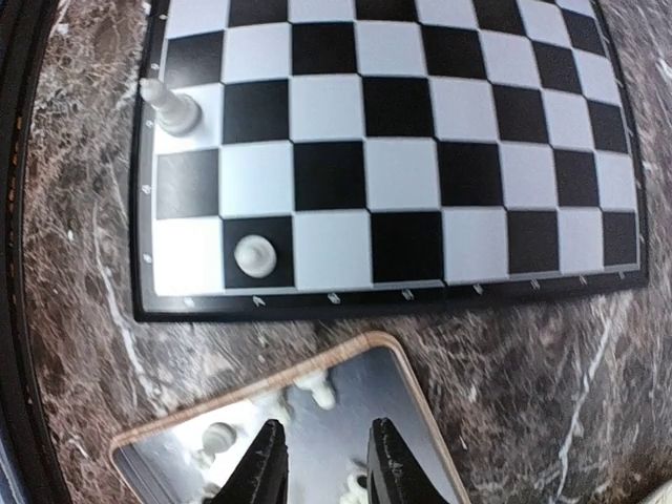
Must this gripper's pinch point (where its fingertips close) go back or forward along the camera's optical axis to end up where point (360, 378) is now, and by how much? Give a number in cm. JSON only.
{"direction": "forward", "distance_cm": 7.2}

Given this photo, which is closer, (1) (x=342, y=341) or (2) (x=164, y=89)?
(2) (x=164, y=89)

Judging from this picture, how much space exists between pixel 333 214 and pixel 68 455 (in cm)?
22.2

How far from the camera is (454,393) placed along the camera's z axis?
168 mm

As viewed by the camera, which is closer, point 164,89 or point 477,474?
point 164,89

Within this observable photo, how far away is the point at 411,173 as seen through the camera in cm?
15.0

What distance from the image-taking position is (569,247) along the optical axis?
0.497ft

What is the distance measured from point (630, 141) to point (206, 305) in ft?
0.809

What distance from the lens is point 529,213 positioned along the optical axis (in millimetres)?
151

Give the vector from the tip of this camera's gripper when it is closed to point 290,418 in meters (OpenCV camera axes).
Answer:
(-0.018, 0.030, 0.070)

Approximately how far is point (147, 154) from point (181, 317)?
7.6 cm

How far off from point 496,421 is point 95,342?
22.4 cm

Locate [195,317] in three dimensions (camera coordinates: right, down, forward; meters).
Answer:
(-0.057, 0.029, 0.150)

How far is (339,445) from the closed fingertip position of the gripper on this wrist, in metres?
0.086

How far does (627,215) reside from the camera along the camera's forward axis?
0.498 ft

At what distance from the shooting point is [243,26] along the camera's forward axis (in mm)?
148

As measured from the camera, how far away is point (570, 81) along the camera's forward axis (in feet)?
0.495

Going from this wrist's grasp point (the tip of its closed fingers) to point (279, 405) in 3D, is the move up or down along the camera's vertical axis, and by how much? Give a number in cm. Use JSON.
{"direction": "down", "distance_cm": 2.1}

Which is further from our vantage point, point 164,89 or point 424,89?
point 424,89

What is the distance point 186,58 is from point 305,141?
2.95 inches

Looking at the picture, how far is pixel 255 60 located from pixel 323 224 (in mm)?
84

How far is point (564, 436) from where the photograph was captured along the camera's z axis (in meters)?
0.169

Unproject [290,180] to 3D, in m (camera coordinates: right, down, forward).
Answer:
(-0.015, -0.031, 0.149)

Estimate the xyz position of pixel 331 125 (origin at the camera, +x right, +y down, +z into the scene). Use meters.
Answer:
(0.002, -0.055, 0.149)

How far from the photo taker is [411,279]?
0.494 feet
